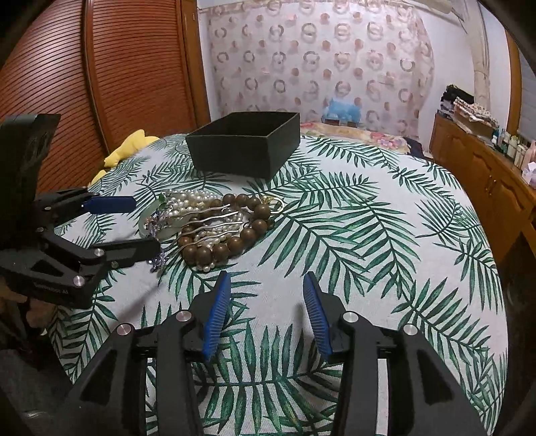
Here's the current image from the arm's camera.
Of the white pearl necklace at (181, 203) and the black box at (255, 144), the black box is taller.
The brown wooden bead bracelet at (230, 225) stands 17 mm high.
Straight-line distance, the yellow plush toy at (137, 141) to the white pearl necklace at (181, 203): 664 mm.
